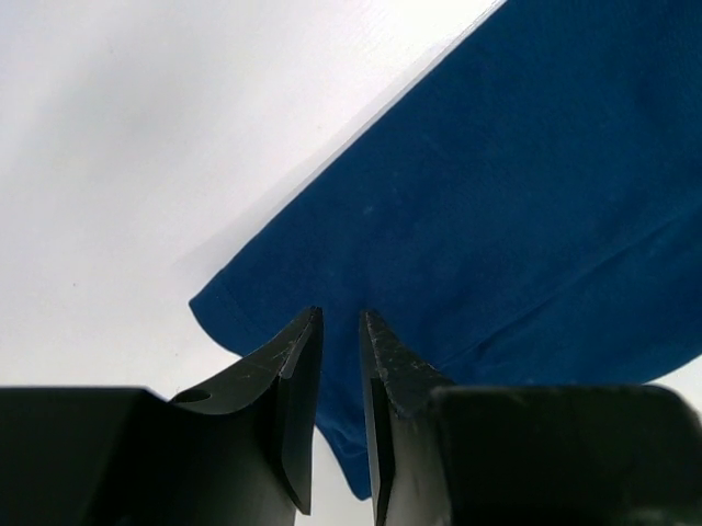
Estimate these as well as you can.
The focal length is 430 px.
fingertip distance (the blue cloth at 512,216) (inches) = 3.8
